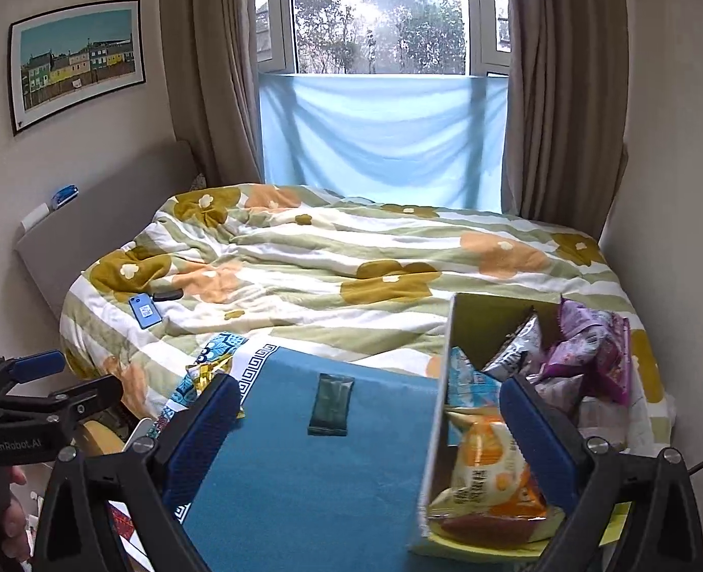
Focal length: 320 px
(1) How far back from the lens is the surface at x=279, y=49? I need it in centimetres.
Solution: 116.0 centimetres
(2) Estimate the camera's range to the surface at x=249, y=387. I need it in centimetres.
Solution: 42.8 centimetres
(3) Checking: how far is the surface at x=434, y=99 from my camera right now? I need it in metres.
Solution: 1.173 metres
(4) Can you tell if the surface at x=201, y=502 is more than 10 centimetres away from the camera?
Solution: yes
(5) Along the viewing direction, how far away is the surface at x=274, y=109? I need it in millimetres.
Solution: 1349 millimetres
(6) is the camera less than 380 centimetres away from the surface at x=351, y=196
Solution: yes
